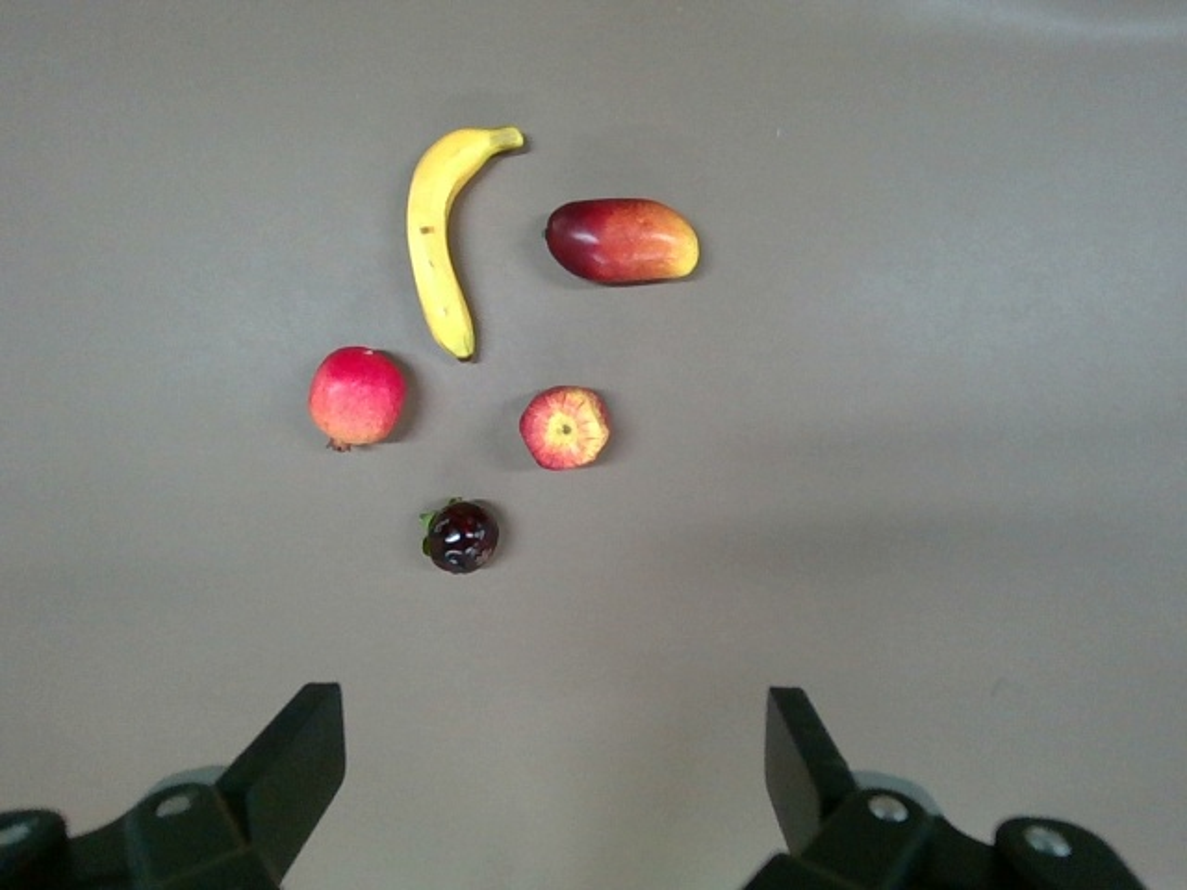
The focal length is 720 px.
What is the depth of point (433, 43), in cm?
58.9
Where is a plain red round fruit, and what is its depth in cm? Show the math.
Position in the image: (357, 390)
Edge pixels: (357, 347), (357, 444)
Apparent size = 444 - 347 = 97 px
True size ≈ 7.7 cm
Distance = focal length * true size / apparent size = 720 * 7.7 / 97 = 57.2 cm
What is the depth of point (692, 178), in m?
0.599
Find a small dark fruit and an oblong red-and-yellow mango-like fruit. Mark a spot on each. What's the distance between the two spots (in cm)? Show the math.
Small dark fruit: pixel (459, 533), depth ≈ 59.4 cm
Oblong red-and-yellow mango-like fruit: pixel (607, 240), depth ≈ 55.6 cm
Offset in the image plane ≈ 26.1 cm
Depth offset = 59.4 - 55.6 = 3.8 cm
Straight-line distance = sqrt(offset in the image plane^2 + depth offset^2) = sqrt(26.1^2 + 3.8^2) = 26.4 cm
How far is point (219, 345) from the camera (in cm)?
62.2
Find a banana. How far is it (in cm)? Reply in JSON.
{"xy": [451, 162], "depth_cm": 57.4}
